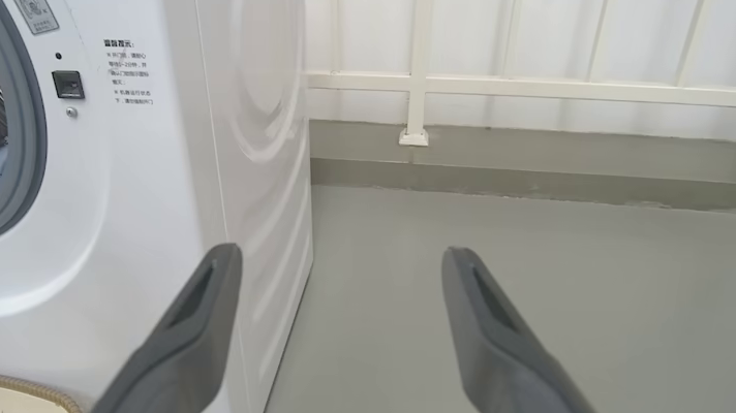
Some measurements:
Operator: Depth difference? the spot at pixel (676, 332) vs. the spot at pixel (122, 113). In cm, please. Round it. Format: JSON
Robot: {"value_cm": 45}
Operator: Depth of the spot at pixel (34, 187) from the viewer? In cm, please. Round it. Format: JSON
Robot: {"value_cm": 40}
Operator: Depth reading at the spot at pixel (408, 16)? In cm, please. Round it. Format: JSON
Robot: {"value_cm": 105}
